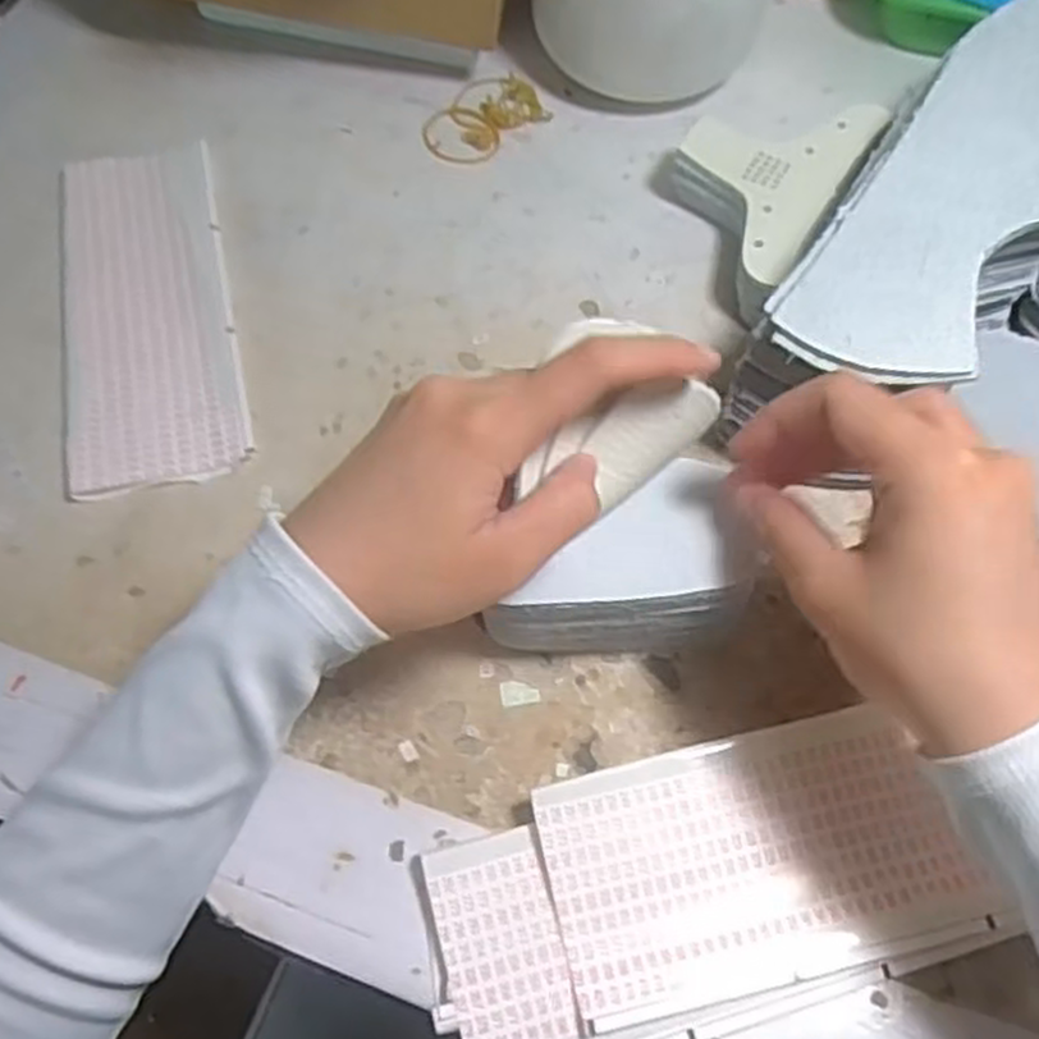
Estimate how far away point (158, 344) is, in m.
0.46
